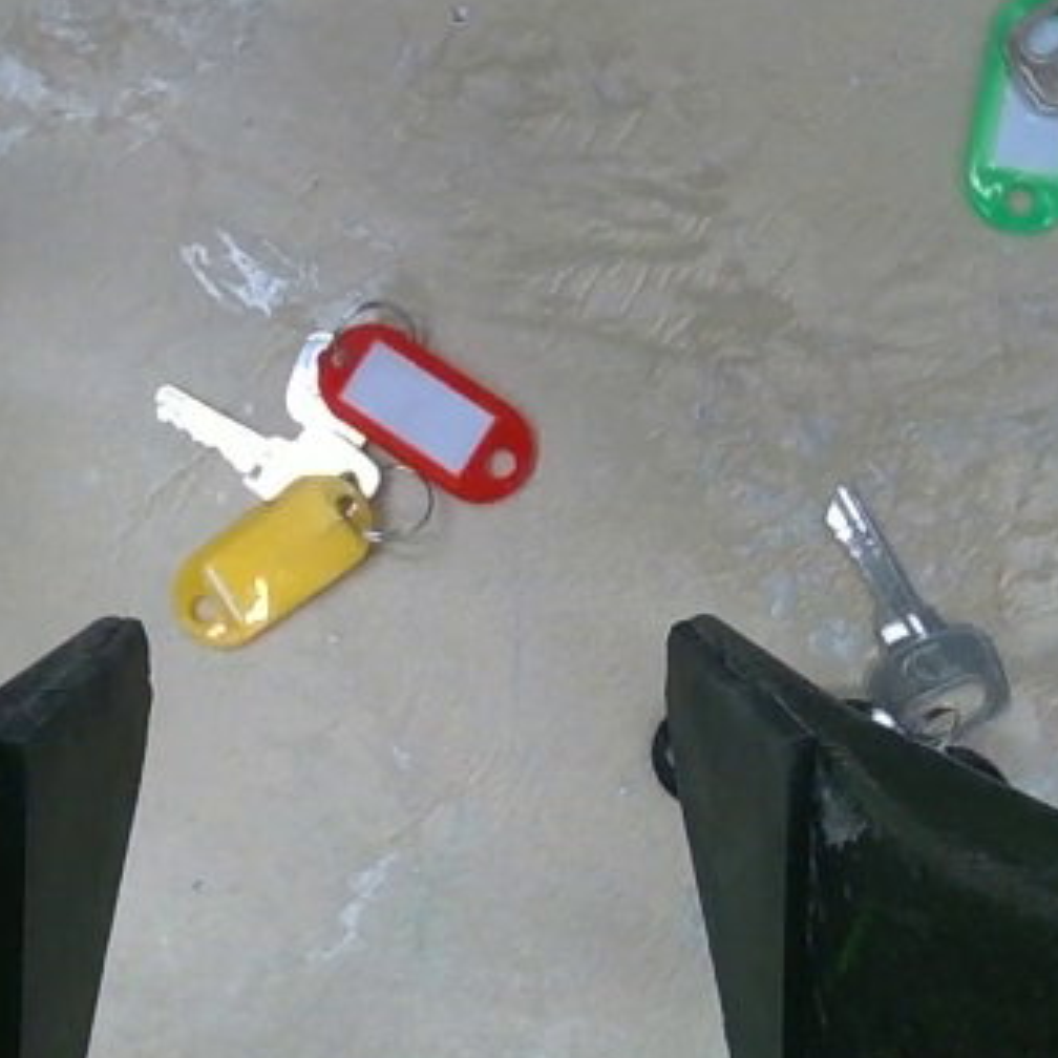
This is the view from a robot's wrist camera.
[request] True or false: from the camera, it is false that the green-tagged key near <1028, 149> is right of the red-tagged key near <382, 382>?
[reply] false
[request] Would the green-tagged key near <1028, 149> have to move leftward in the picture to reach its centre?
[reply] yes
